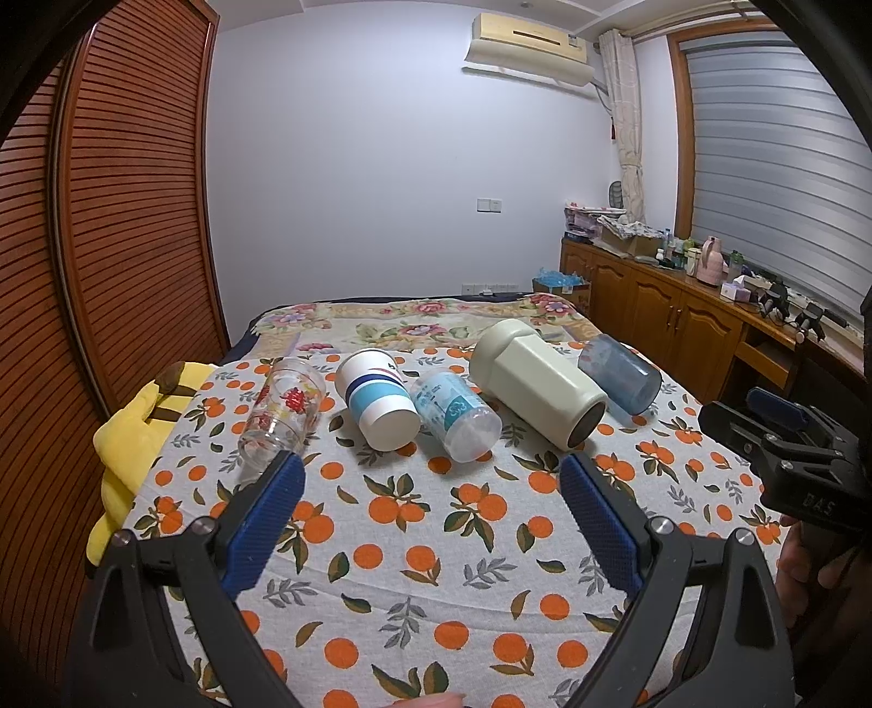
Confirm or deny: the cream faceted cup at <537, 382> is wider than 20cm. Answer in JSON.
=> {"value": false}
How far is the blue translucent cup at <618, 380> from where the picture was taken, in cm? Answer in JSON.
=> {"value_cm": 35.0}
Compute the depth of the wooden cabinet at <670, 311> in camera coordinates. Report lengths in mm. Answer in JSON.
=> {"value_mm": 1336}
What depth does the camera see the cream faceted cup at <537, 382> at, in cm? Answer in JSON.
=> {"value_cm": 30.1}
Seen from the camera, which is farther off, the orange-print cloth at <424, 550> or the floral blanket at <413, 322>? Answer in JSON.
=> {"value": "floral blanket"}
